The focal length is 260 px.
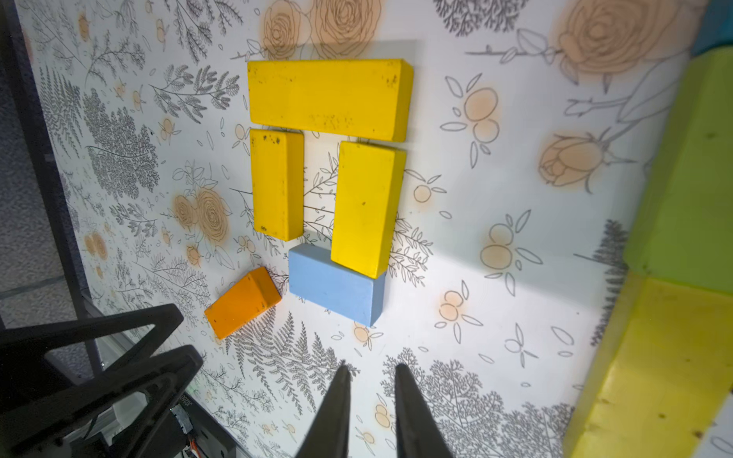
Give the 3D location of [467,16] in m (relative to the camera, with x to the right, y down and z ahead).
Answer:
(0.039, -0.077, 0.102)

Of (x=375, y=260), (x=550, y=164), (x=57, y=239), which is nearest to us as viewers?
(x=550, y=164)

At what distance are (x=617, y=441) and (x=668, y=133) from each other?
0.105 meters

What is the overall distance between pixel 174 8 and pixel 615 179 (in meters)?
0.265

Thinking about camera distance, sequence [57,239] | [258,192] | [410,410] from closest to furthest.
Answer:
[410,410], [258,192], [57,239]

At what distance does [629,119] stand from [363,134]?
0.310ft

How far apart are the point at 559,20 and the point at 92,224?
20.11 inches

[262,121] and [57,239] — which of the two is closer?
[262,121]

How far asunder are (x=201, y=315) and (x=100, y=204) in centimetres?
20.3

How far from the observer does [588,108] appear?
91mm

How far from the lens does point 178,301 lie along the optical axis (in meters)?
0.283

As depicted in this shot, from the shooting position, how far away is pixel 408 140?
0.407 ft

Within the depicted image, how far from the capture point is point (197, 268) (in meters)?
0.248

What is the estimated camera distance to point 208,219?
22.0cm

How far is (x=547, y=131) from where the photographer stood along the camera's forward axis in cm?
9.8

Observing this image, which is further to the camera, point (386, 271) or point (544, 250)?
point (386, 271)

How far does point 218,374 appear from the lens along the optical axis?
0.914ft

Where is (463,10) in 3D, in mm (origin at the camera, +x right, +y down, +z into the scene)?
(38, -80, 102)

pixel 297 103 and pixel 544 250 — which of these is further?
pixel 297 103

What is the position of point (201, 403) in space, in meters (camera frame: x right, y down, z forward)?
(-0.200, 0.199, 0.320)

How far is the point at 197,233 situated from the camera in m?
0.233

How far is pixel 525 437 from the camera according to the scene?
5.14 inches

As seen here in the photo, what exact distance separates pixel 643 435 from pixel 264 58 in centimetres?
23.6
